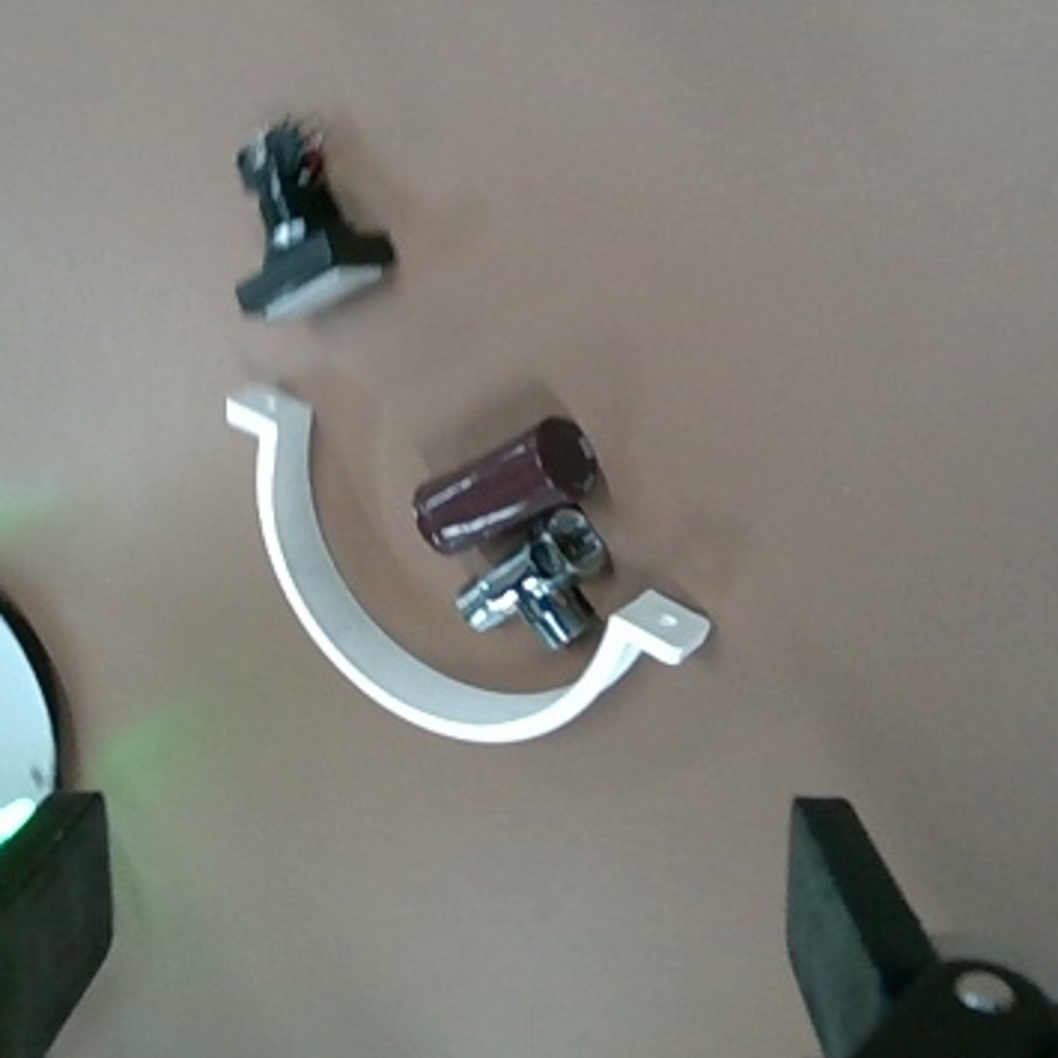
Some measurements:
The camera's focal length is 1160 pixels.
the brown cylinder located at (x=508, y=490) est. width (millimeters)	26
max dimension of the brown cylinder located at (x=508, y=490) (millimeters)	66
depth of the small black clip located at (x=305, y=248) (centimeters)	39.2
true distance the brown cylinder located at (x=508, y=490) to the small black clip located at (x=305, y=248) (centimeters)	10.7
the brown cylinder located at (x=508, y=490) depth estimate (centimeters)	38.0
